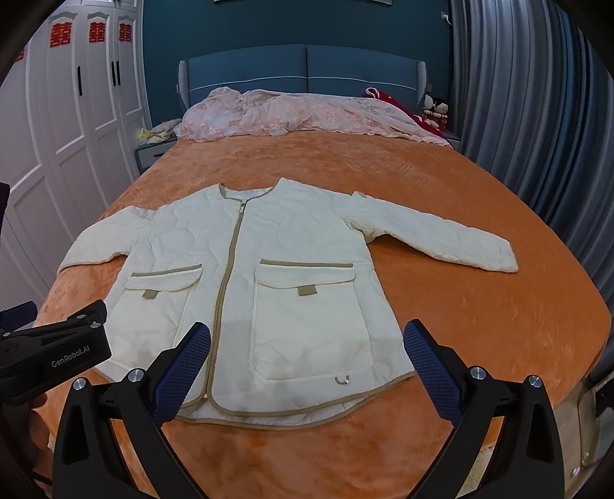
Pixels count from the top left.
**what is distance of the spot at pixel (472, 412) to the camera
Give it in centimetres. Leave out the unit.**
4.7

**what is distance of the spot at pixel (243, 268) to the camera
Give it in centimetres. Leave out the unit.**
39.7

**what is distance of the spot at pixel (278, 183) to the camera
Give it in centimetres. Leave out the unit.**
61.6

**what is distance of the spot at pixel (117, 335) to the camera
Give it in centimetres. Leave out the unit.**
26.9

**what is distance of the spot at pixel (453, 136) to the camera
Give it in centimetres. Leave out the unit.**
156.6

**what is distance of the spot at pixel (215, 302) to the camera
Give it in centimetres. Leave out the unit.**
34.2

